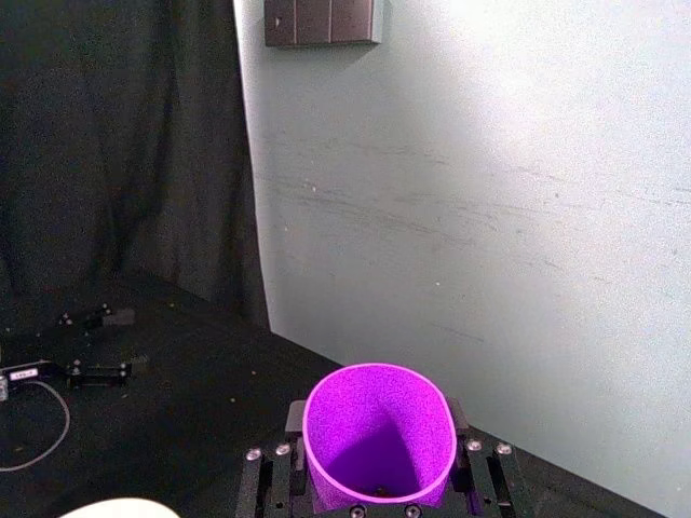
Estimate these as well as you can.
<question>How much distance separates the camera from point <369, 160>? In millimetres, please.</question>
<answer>856 mm</answer>
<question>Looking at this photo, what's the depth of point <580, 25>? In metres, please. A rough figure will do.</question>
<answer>0.59 m</answer>
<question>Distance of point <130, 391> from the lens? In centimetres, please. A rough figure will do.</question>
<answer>56 cm</answer>
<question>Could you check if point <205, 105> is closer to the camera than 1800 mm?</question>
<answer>yes</answer>
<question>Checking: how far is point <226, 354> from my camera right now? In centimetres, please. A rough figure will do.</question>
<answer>65 cm</answer>
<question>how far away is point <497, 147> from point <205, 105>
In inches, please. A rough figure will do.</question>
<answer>25 in</answer>
